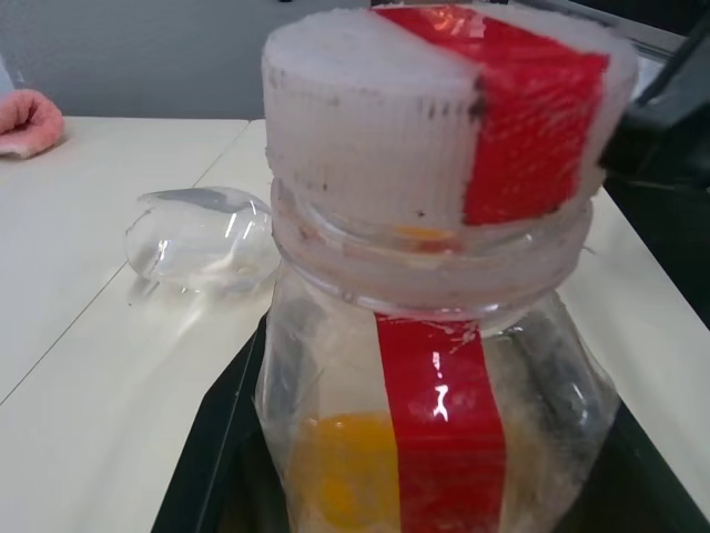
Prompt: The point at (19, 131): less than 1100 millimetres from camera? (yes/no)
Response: yes

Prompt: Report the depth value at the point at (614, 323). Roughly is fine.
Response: Roughly 279 millimetres from the viewpoint.

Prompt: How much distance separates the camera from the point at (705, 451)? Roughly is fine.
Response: Looks like 211 millimetres.

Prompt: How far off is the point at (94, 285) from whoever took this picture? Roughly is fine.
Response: I'd say 306 millimetres.

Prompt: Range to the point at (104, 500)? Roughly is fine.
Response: I'd estimate 189 millimetres.

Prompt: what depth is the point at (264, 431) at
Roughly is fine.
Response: 62 millimetres or so.

